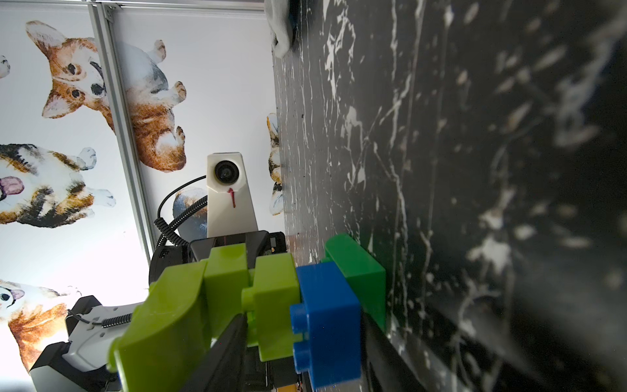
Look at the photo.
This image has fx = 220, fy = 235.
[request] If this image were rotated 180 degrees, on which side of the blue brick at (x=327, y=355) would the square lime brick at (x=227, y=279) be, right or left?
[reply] Right.
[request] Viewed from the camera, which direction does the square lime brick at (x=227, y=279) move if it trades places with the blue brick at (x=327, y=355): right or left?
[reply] Right.
